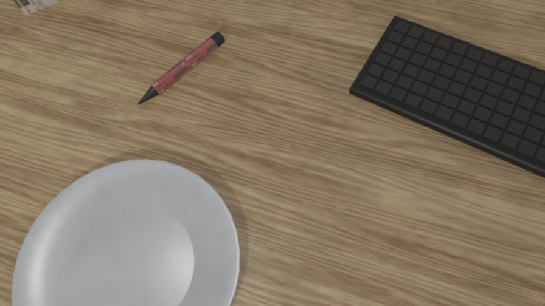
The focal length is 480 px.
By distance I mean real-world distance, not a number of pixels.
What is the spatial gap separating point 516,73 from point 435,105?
4.19 inches

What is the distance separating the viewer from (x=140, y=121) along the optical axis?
0.601 m

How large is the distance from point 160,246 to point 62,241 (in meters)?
0.112

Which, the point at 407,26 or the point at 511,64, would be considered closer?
the point at 511,64

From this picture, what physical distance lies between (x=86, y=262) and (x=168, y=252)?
0.092 metres

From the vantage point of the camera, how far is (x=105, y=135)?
0.597 m

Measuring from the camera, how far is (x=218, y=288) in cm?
48.7

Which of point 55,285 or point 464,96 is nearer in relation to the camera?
point 55,285

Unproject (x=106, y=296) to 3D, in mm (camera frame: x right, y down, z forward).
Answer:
(-176, 152, 503)

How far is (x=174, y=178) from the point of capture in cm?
54.5

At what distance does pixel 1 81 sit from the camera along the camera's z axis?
0.649m

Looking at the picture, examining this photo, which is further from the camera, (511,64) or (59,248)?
(511,64)

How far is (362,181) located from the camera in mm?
539

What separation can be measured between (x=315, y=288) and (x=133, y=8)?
471 millimetres

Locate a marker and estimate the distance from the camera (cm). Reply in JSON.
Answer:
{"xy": [183, 67], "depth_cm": 61.4}

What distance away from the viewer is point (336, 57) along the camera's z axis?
2.027 feet

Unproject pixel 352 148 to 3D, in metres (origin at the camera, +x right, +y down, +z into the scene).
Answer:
(0.094, -0.005, 0.558)

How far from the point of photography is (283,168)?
555mm
